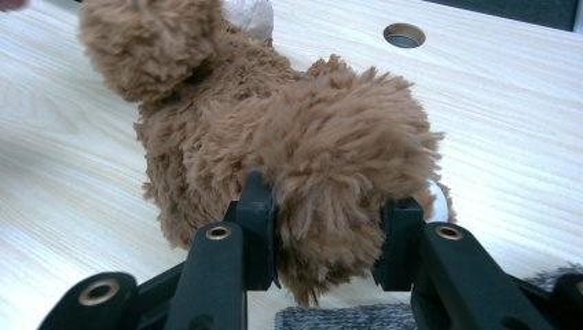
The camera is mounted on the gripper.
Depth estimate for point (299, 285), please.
0.088 meters from the camera.

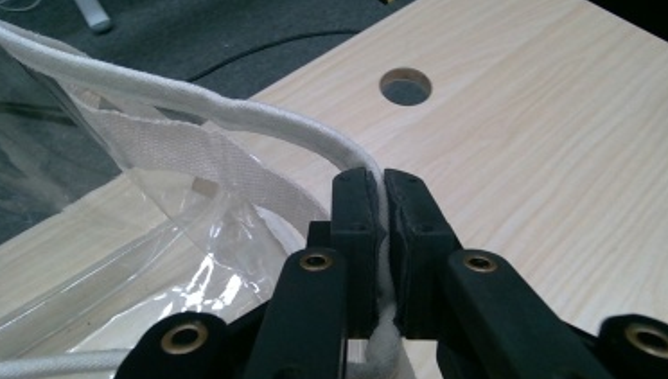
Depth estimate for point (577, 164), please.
0.323 meters from the camera.

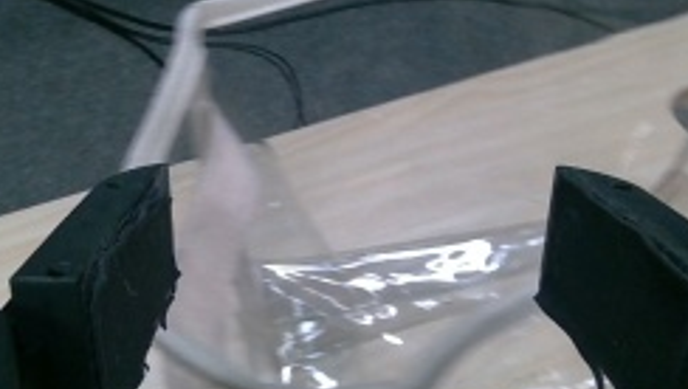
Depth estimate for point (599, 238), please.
0.090 meters from the camera.

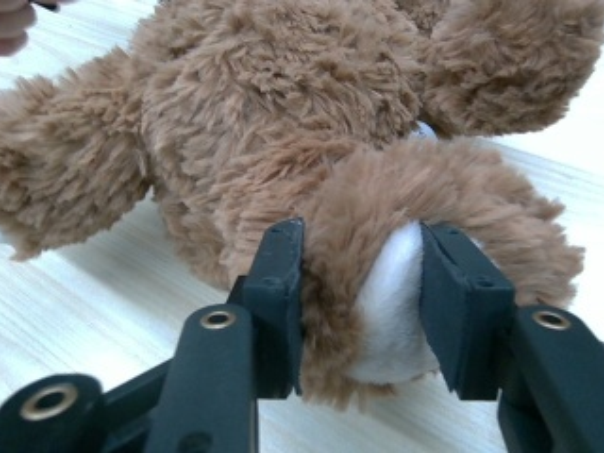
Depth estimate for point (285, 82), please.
0.166 meters from the camera.

